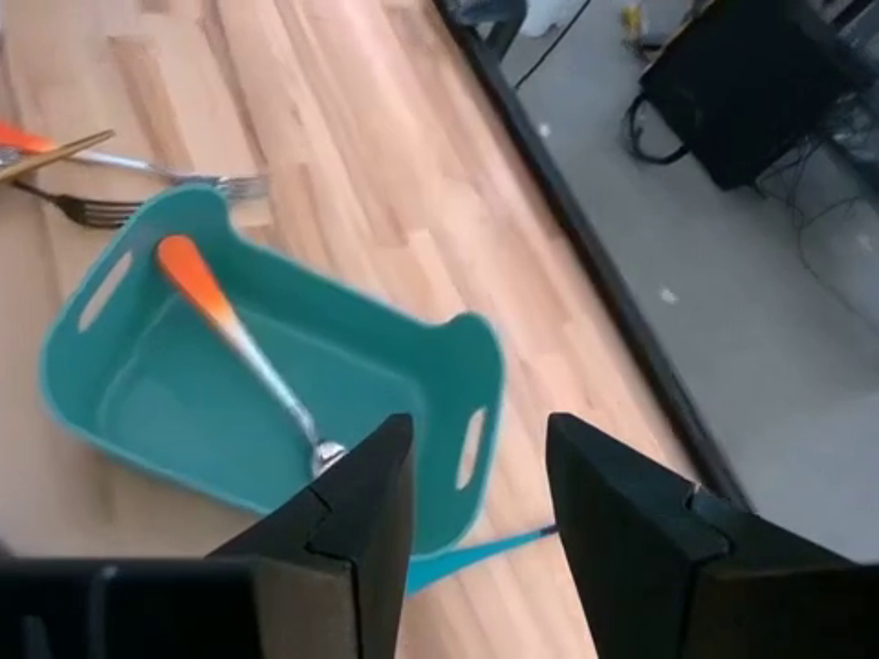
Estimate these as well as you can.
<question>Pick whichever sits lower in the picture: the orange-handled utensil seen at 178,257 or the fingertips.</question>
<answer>the fingertips</answer>
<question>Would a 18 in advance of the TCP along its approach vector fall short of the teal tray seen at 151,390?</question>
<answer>no</answer>
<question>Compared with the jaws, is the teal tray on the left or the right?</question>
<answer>left</answer>
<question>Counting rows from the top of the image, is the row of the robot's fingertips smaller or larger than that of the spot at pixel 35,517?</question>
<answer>smaller</answer>
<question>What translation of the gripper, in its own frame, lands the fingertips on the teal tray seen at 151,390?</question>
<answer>6 in to the left / 3 in down / 8 in forward</answer>
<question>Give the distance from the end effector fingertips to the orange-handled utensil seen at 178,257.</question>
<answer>10 in</answer>
